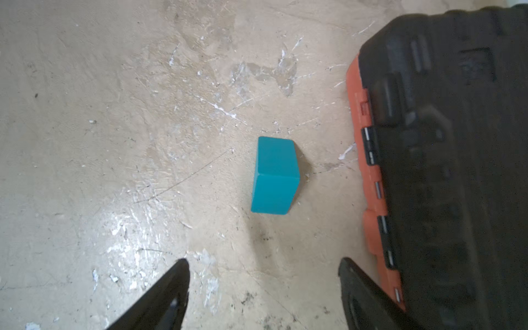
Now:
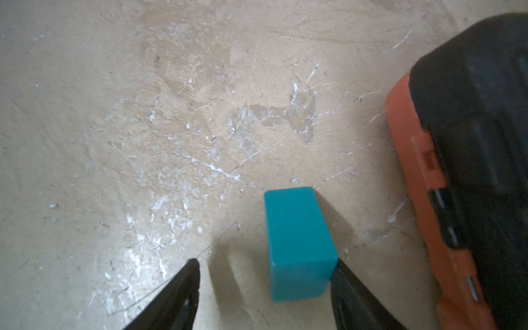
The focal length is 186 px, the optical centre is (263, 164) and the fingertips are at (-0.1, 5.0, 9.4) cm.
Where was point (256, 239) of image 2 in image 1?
[244, 161]
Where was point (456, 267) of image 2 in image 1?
[370, 177]
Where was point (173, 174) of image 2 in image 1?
[185, 108]
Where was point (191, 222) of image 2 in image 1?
[198, 144]
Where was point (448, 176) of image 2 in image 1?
[373, 119]
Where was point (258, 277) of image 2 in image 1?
[244, 186]
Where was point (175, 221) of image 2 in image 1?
[186, 142]
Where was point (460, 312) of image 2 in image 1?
[373, 211]
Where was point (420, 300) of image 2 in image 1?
[354, 212]
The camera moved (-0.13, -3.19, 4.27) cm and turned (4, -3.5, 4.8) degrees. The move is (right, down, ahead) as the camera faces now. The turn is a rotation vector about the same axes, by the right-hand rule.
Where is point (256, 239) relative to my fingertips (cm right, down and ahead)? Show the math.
In image 1: (244, 161)
Lens distortion: small
Without the rotation = (244, 161) rotated by (-4, 3.5, -4.8) degrees = (256, 175)
Disparity in y = 175 − 239 = -64 px
Pixels from centre = 175 − 164 = 11 px
Depth = (focal length × move down − pixels from centre × move ahead) ÷ disparity = (186 × (-3.19) − 11 × 4.27) ÷ (-64) = (-593.34 − 46.97) ÷ (-64) = -640.31 ÷ (-64) = 10.0 cm
Right of the camera ≈ -0.4 cm
Down from the camera ≈ 3.8 cm
From the fingertips = (right, down, depth) − fingertips = (-0.4, 3.8, 10.0) − (-0.1, 5.0, 9.4) = (-0.3, -1.2, 0.6) cm
If I closed now, would that point be between the fingertips? maybe
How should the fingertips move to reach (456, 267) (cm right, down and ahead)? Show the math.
In image 1: (370, 177)
Lens distortion: small
Without the rotation = (370, 177) rotated by (-4, 3.5, -4.8) degrees = (388, 181)
Disparity in y = 181 − 267 = -86 px
Pixels from centre = 181 − 164 = 17 px
Depth = (focal length × move down − pixels from centre × move ahead) ÷ disparity = (186 × (-3.19) − 17 × 4.27) ÷ (-86) = (-593.34 − 72.59) ÷ (-86) = -665.93 ÷ (-86) = 7.7 cm
Right of the camera ≈ 8.1 cm
Down from the camera ≈ 4.1 cm
From the fingertips = (right, down, depth) − fingertips = (8.1, 4.1, 7.7) − (-0.1, 5.0, 9.4) = (8.2, -0.9, -1.7) cm
If I closed now, would that point be between the fingertips? no
